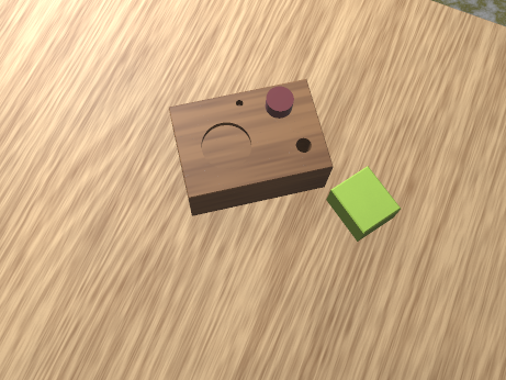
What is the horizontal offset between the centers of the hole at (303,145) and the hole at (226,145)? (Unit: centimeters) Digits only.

4.9

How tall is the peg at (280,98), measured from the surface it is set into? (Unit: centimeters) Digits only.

1.0

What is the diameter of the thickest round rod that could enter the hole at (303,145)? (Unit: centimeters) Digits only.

1.0

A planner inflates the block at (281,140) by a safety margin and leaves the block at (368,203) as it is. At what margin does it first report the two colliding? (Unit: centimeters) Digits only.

0.8

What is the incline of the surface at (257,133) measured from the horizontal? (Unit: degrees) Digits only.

0

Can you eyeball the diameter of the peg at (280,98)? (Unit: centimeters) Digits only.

1.8

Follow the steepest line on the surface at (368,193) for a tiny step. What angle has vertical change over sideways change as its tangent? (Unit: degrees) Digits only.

0

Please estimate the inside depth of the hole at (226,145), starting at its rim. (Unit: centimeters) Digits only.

0.4

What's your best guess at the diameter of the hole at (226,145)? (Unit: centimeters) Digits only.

3.2

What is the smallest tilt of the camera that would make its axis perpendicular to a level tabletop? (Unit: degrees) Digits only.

19

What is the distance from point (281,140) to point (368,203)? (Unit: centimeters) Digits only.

6.9

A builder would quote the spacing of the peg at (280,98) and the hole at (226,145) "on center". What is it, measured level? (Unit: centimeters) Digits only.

4.4

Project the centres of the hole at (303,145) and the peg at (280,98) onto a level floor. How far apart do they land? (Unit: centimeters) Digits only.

3.1

